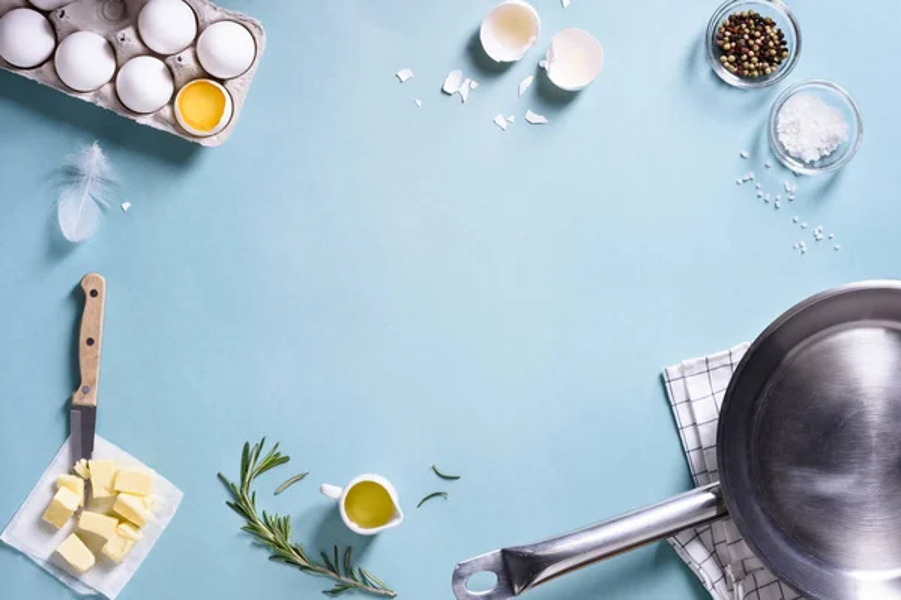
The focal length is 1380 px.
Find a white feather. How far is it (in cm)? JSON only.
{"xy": [84, 192], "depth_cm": 103.3}
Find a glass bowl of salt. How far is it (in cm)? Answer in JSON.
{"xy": [816, 128], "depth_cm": 104.6}
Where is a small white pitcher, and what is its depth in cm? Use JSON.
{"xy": [343, 501], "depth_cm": 101.0}
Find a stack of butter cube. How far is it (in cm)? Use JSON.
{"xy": [105, 512], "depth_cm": 103.6}
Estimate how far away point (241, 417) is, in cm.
104.3
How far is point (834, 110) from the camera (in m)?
1.054
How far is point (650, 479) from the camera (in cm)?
104.9
